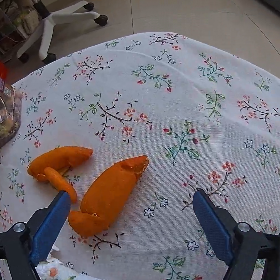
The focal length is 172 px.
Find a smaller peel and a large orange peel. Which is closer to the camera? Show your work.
Smaller peel: at (60, 163), depth ≈ 15.4 cm
Large orange peel: at (110, 196), depth ≈ 12.8 cm
Depths: 12.8 < 15.4
Answer: large orange peel
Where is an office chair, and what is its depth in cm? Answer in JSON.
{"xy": [54, 18], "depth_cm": 62.9}
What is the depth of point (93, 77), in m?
0.197
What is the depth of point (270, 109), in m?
0.140
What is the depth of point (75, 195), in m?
0.148
